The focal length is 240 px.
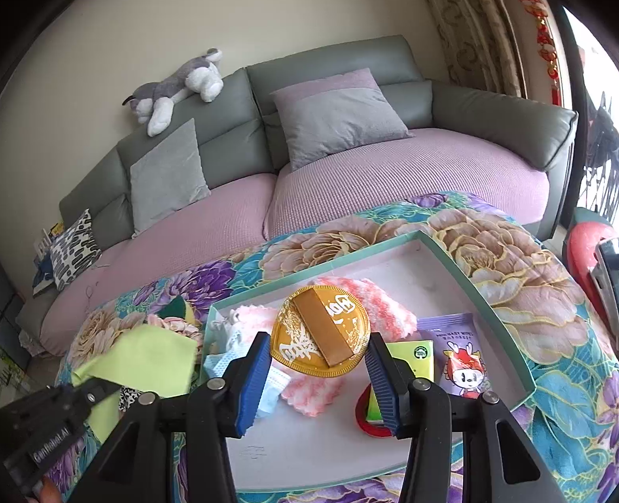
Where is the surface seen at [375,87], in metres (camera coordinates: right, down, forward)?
(0.235, -0.615, 0.734)

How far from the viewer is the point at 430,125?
2.795 feet

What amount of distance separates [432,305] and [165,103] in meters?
1.278

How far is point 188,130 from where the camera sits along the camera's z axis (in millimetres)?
850

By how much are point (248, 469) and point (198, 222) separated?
24.26 inches

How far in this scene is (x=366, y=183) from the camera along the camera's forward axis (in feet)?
1.667

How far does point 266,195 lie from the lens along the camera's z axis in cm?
75.0

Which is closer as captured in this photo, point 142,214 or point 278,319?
point 278,319

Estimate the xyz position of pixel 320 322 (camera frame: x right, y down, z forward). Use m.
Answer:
(0.005, 0.035, 0.115)

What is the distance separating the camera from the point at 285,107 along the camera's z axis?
0.763 metres

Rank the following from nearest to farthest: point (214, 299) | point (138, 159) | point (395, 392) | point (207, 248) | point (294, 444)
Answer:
1. point (395, 392)
2. point (294, 444)
3. point (214, 299)
4. point (207, 248)
5. point (138, 159)

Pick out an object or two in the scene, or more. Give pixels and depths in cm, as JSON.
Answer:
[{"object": "green cloth", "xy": [153, 358], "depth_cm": 13.8}, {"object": "tray", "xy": [502, 333], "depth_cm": 15.3}, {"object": "green packet", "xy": [420, 356], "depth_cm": 15.5}, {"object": "plush dog", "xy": [177, 87], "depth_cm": 84.7}, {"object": "pink fluffy cloth", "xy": [385, 307], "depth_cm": 20.0}, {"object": "round gold disc", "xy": [320, 331], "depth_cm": 11.2}]

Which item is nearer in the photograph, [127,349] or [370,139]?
[127,349]

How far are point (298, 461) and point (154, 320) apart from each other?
0.214 meters

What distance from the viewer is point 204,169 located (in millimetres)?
902

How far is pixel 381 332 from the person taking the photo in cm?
19.6

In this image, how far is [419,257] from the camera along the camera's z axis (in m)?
0.281

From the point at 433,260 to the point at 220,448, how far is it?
285 mm
